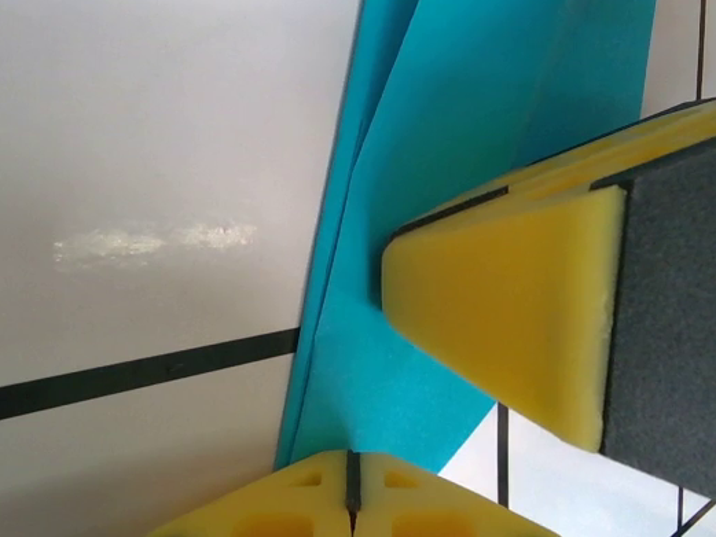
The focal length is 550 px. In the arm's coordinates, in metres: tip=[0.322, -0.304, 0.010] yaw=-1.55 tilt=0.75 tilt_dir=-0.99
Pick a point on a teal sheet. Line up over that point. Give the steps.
Teal sheet: pixel (520, 65)
Where the gripper would land: (341, 473)
Gap right in the picture ≈ 0.046 m
Gap up in the picture ≈ 0.078 m
Picture right, in the arm's axes = (cos(yaw), sin(yaw)) = (cos(-1.55), sin(-1.55)) = (0.021, -1.000)
Picture up, in the arm's axes = (-sin(yaw), cos(yaw)) = (1.000, 0.021)
Move = gap right × picture right + gap up × picture up = 0.046 × (0.021, -1.000) + 0.078 × (1.000, 0.021) = (0.079, -0.044) m
Target = tip + move = (0.322, -0.304) + (0.079, -0.044) = (0.401, -0.348) m
Length of the move = √(0.079² + (-0.044)²) = 0.090 m
Lined up already (within 0.02 m)? 0.090 ≥ 0.02, so no
